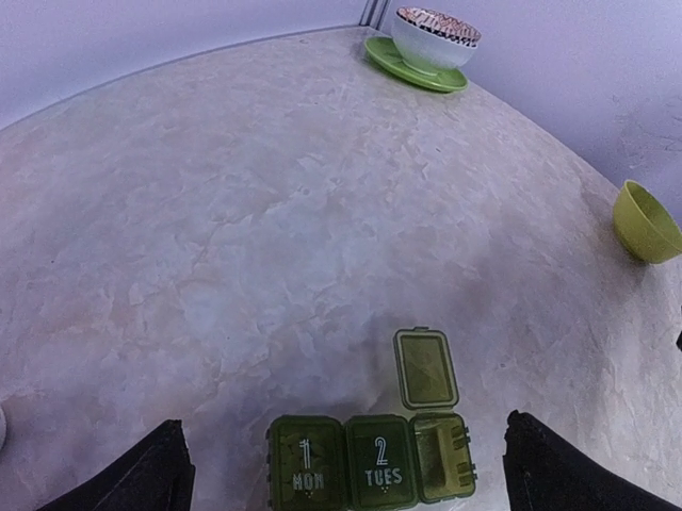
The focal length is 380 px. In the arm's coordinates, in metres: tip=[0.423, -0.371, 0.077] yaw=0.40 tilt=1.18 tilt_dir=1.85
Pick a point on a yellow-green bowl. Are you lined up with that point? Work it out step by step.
Yellow-green bowl: pixel (647, 229)
Where the gripper would land, going straight down: (316, 465)
Gap right in the picture: about 0.341 m
Gap up in the picture: about 0.193 m
Picture right, in the arm's axes = (cos(yaw), sin(yaw)) = (cos(0.40), sin(0.40)) = (0.921, 0.389)
Picture up, in the arm's axes = (-sin(yaw), cos(yaw)) = (-0.389, 0.921)
Move = gap right * picture right + gap up * picture up = 0.341 * (0.921, 0.389) + 0.193 * (-0.389, 0.921) = (0.239, 0.310) m
Goal = tip + move = (0.423, -0.371) + (0.239, 0.310) = (0.662, -0.061) m
Distance to move = sqrt(0.239^2 + 0.310^2) = 0.391 m
Lined up (within 0.02 m)? 0.391 >= 0.02, so no
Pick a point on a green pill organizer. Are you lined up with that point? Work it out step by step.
Green pill organizer: pixel (375, 462)
Where the gripper would land, going straight down: (316, 465)
Gap right in the picture: about 0.022 m
Gap up in the picture: about 0.001 m
Picture right, in the arm's axes = (cos(yaw), sin(yaw)) = (cos(0.40), sin(0.40)) = (0.921, 0.389)
Picture up, in the arm's axes = (-sin(yaw), cos(yaw)) = (-0.389, 0.921)
Move = gap right * picture right + gap up * picture up = 0.022 * (0.921, 0.389) + 0.001 * (-0.389, 0.921) = (0.020, 0.009) m
Goal = tip + move = (0.423, -0.371) + (0.020, 0.009) = (0.443, -0.362) m
Distance to move = sqrt(0.020^2 + 0.009^2) = 0.022 m
Lined up (within 0.02 m)? 0.022 >= 0.02, so no
